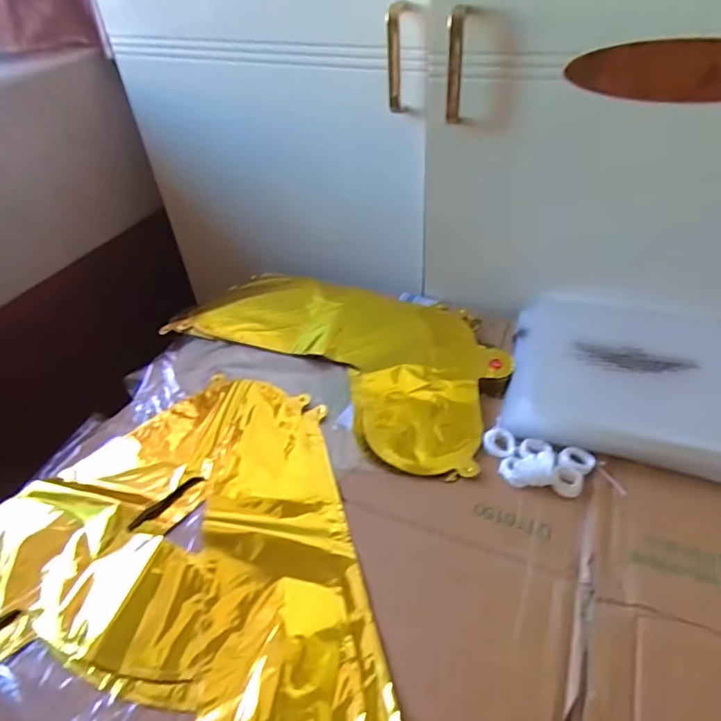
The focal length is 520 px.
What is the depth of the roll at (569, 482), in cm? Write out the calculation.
Opposite edges: (552, 482), (584, 482)
True size ~ 2.8 cm
Size in pixels = 584 - 552 = 32 px
Distance = focal length * true size / size in pixels = 520 * 2.8 / 32 = 45.5 cm
